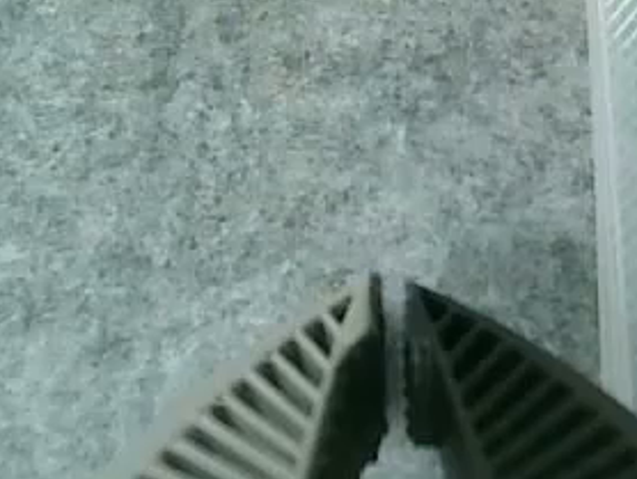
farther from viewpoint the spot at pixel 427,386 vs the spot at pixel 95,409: the spot at pixel 95,409
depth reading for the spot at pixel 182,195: 166 millimetres
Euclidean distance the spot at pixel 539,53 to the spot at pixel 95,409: 86 millimetres
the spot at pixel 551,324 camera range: 150 millimetres
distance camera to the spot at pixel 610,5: 156 millimetres
